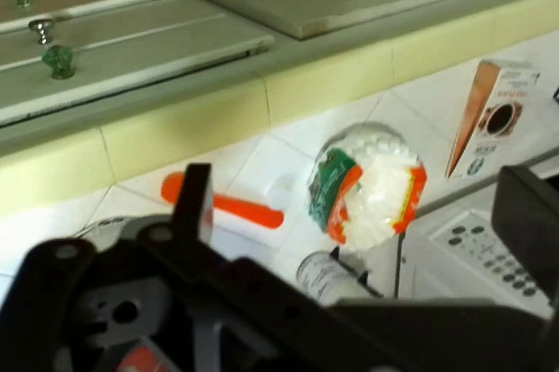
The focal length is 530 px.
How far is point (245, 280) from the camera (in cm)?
9.2
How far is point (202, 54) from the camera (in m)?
0.554
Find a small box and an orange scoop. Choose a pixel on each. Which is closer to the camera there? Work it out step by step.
Small box: at (504, 81), depth ≈ 65.5 cm
Orange scoop: at (246, 210), depth ≈ 53.2 cm
Depths: 53.2 < 65.5
Answer: orange scoop
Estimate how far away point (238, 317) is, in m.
0.084
